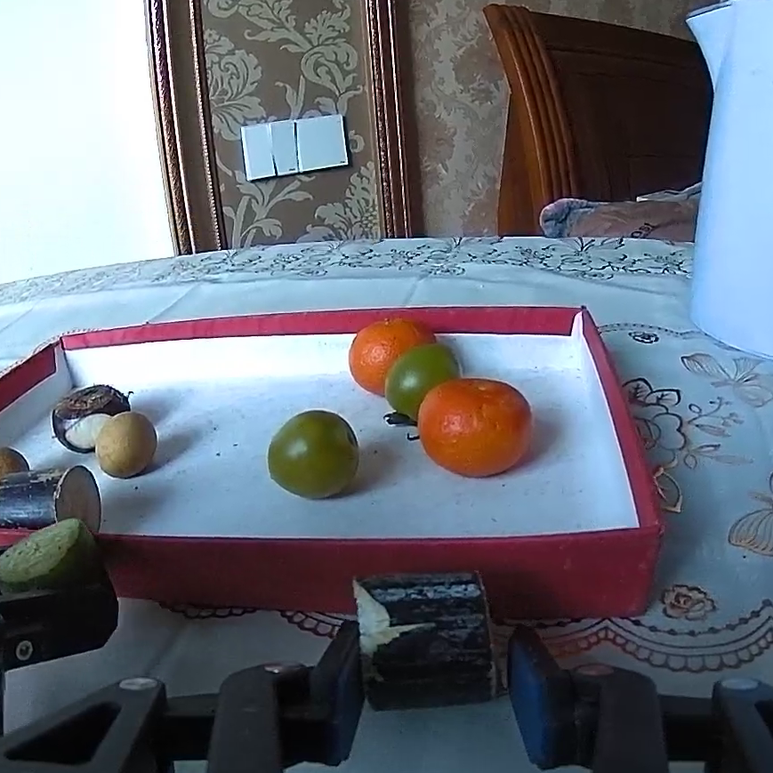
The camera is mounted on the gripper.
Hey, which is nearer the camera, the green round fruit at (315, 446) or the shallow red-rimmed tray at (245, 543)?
the shallow red-rimmed tray
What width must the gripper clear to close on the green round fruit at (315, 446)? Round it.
around 3 cm
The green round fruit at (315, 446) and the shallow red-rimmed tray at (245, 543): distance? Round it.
around 6 cm
